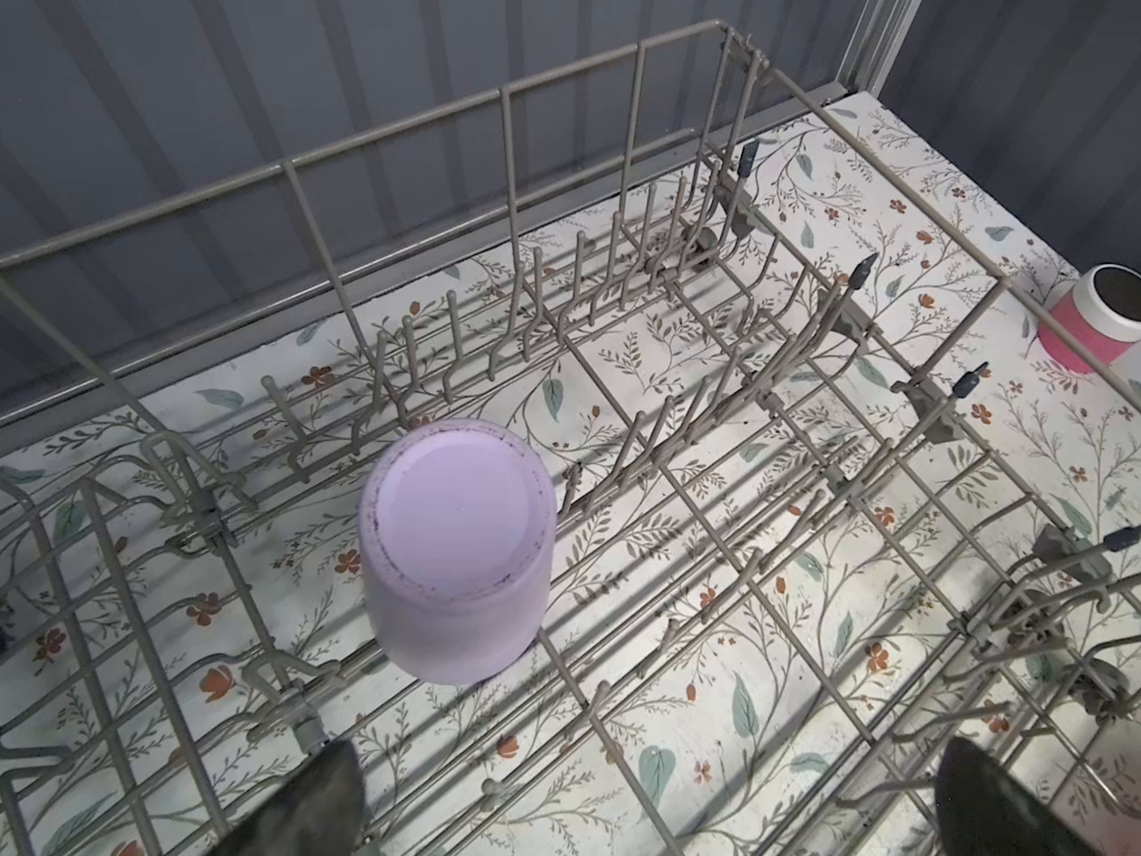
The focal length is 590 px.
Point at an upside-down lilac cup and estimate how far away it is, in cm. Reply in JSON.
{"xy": [457, 547], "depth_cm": 18.1}
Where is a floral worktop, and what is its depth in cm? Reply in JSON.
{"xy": [1126, 455], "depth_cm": 46.0}
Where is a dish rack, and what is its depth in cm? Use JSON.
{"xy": [1027, 616], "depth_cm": 32.5}
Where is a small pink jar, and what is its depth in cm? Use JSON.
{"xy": [1100, 319], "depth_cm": 45.1}
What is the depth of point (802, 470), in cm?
41.4
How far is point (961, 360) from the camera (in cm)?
48.2
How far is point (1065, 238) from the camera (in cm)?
59.2
